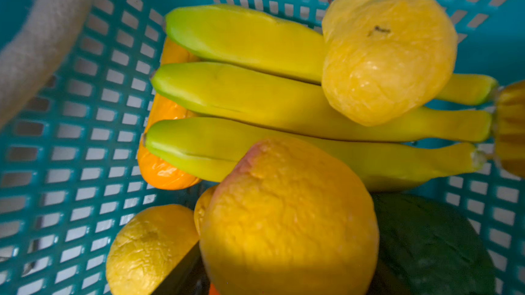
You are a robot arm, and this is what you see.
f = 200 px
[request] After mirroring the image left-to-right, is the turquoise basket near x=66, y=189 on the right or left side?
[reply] Right
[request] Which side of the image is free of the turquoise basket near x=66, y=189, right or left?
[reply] Right
